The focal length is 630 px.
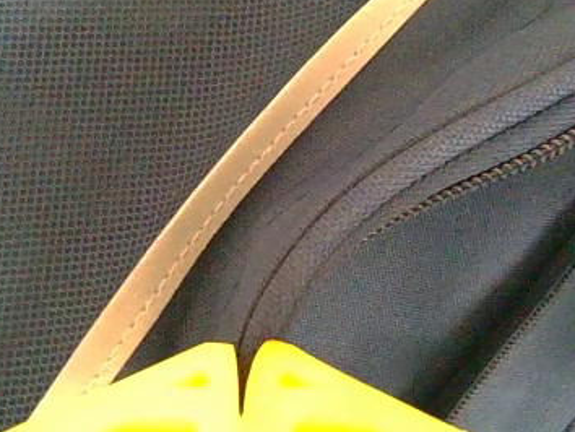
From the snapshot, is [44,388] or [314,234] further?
[44,388]

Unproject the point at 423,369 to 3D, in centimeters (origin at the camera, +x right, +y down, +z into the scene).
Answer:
(3.1, 3.5, 15.0)

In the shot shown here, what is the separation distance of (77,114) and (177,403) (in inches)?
3.66

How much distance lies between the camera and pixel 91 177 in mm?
146

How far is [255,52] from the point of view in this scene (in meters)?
0.155

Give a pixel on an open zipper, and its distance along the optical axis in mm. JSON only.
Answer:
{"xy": [530, 148], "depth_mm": 107}

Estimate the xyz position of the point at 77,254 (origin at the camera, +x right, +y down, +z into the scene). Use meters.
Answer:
(-0.049, 0.009, 0.144)

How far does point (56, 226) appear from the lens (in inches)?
5.65

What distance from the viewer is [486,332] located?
156mm

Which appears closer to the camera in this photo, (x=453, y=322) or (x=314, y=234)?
(x=314, y=234)

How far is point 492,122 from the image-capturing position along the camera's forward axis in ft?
0.337

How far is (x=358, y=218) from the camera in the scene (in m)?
0.102

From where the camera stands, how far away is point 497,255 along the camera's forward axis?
153mm

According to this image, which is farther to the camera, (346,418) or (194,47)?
(194,47)

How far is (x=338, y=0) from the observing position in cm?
15.9

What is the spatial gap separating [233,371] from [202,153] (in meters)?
0.078

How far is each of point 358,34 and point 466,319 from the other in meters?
0.071
